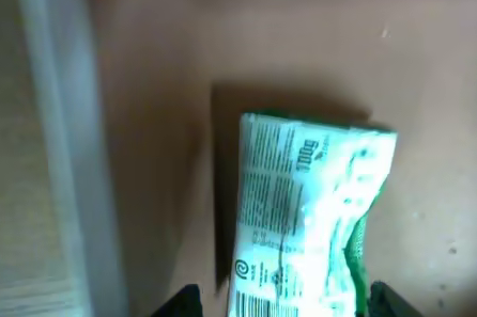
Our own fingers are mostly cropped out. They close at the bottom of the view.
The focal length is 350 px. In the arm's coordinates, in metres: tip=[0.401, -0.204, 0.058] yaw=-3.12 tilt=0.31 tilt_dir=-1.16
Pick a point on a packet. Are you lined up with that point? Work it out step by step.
Packet: pixel (304, 237)
Where the gripper would land: (296, 258)
Gap right in the image ≈ 0.002 m
Gap up in the image ≈ 0.008 m
Image right, in the arm's axes = (cos(yaw), sin(yaw)) = (cos(-3.12), sin(-3.12)) = (-1.000, -0.022)
Image up, in the arm's axes = (-sin(yaw), cos(yaw)) = (0.022, -1.000)
Move = gap right × image right + gap up × image up = 0.002 × (-1.000, -0.022) + 0.008 × (0.022, -1.000) = (-0.002, -0.008) m
Target = tip + move = (0.401, -0.204) + (-0.002, -0.008) = (0.399, -0.212) m
Length of the move = √((-0.002)² + (-0.008)²) = 0.008 m
Lined up (within 0.02 m)? 0.008 < 0.02, so yes
